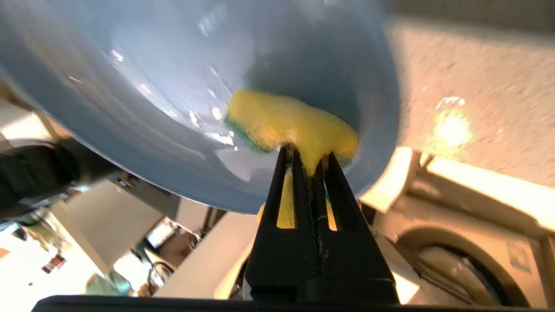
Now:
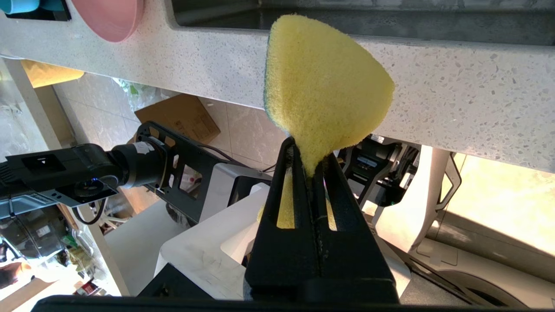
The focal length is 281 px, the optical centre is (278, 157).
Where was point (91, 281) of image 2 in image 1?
[58, 255]
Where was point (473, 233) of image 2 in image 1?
[444, 189]
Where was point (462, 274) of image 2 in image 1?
[433, 229]
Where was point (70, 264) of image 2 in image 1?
[29, 239]
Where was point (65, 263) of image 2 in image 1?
[23, 237]
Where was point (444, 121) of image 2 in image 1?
[507, 143]
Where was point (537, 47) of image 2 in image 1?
out of view
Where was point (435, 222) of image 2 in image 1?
[413, 180]
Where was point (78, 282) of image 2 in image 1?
[43, 256]
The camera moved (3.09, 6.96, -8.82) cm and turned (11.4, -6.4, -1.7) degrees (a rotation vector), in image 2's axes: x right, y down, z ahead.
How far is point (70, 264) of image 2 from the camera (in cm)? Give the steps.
Match in image 1: (29, 239)
Lens distortion: small
With the camera's turn undone = (29, 239) rotated by (-11.4, 6.4, 1.7) degrees = (61, 286)
Shift in y = 286 - 264 = 22 px
Pixels from centre = 286 - 157 = 129 px
Depth = (focal length × move down - pixels from centre × move ahead) / shift = (281 × 6.96 - 129 × (-8.82)) / 22 = (1955.76 - (-1137.78)) / 22 = 3093.54 / 22 = 140.6 cm
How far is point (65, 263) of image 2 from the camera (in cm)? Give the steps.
Match in image 1: (23, 237)
Lens distortion: small
With the camera's turn undone = (23, 237) rotated by (-11.4, 6.4, 1.7) degrees = (57, 284)
Shift in y = 284 - 263 = 21 px
Pixels from centre = 284 - 157 = 127 px
Depth = (focal length × move down - pixels from centre × move ahead) / shift = (281 × 6.96 - 127 × (-8.82)) / 21 = (1955.76 - (-1120.14)) / 21 = 3075.9 / 21 = 146.5 cm
